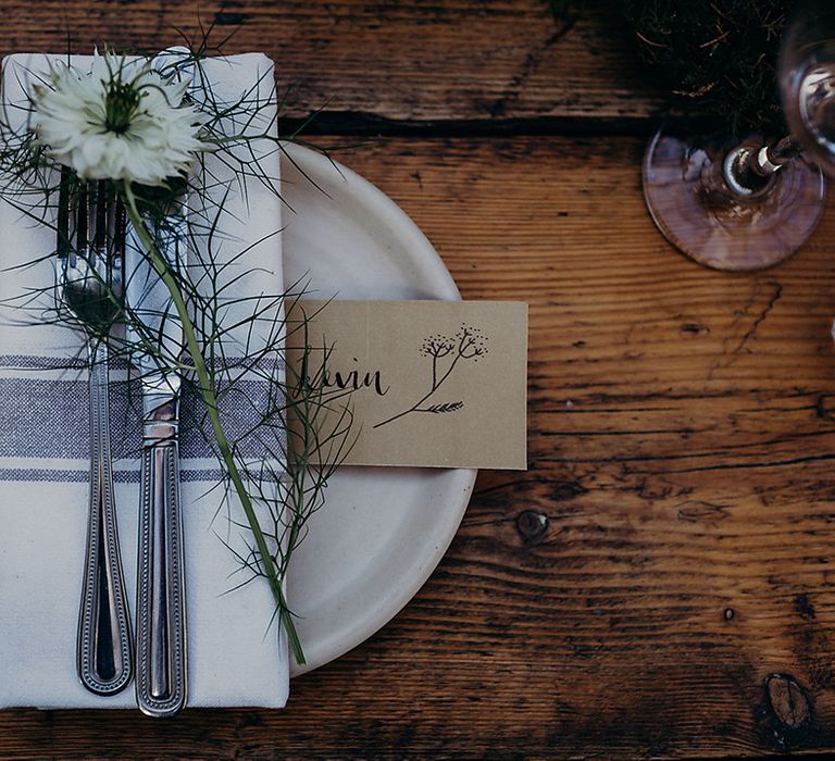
- the silver fork at <101, 524> distance to camera: 0.438 m
- true length of the kraft paper place card at <421, 378>: 0.094 m
- range the kraft paper place card at <421, 378> to the silver knife at <160, 475>: 0.104 m
